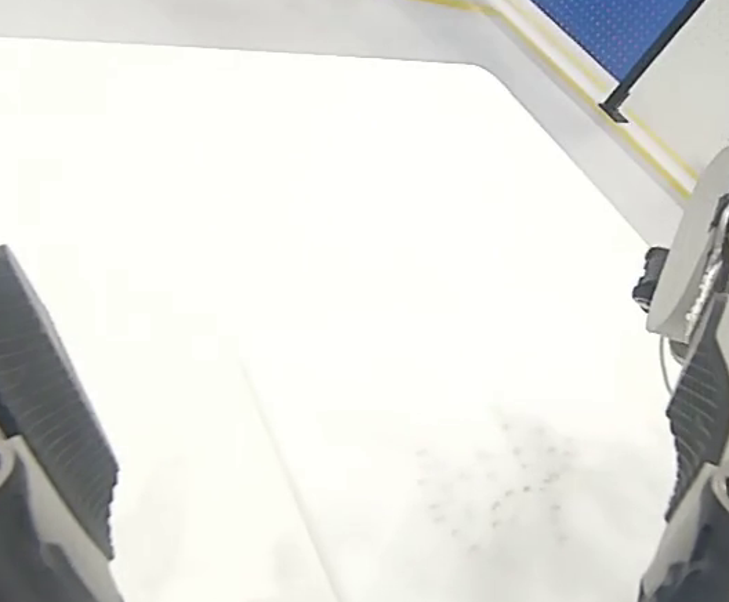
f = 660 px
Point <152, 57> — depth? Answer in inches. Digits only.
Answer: 18.7
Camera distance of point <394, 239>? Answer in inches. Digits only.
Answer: 19.1
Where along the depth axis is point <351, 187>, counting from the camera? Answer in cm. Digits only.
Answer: 50.0
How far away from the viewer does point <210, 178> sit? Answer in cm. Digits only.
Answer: 42.8
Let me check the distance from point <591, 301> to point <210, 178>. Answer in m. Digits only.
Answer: 0.341
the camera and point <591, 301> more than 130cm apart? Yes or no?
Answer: no
